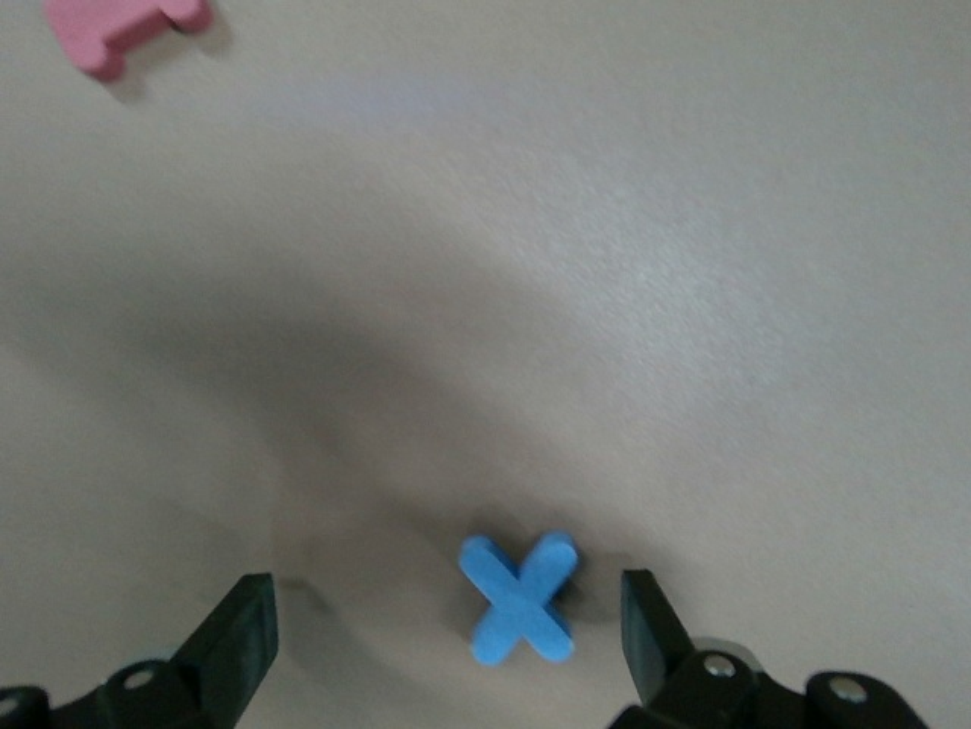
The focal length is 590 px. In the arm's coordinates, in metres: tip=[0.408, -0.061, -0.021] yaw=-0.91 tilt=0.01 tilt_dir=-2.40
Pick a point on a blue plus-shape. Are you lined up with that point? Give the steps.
Blue plus-shape: at (521, 593)
Going straight down, the gripper lands at: (450, 580)
Offset right in the image: about 0.018 m
Offset up in the image: about 0.007 m, after correcting for the viewing angle (in raw pixels, the point is below the landing spot)
Image right, in the arm's axes = (cos(yaw), sin(yaw)) = (cos(-0.91), sin(-0.91)) = (0.614, -0.790)
Image up, in the arm's axes = (-sin(yaw), cos(yaw)) = (0.790, 0.614)
Move = offset right * image right + offset up * image up = 0.018 * (0.614, -0.790) + 0.007 * (0.790, 0.614) = (0.017, -0.010) m
New position = tip + move = (0.408, -0.061) + (0.017, -0.010) = (0.425, -0.071) m
Distance to move = sqrt(0.017^2 + (-0.010)^2) = 0.01972 m
Lined up (within 0.02 m)? 0.01972 < 0.02, so yes
